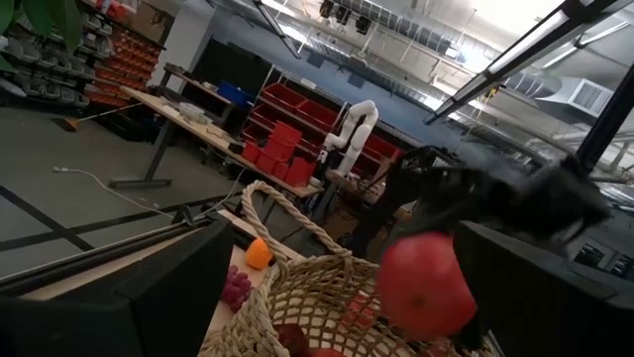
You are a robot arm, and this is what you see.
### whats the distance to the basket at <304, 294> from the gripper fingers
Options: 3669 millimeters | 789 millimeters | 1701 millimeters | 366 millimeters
366 millimeters

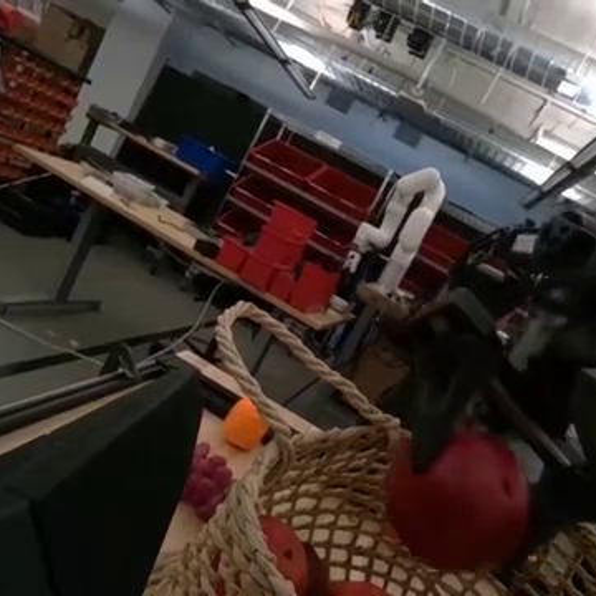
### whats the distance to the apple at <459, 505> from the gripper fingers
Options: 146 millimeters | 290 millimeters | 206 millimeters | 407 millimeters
206 millimeters

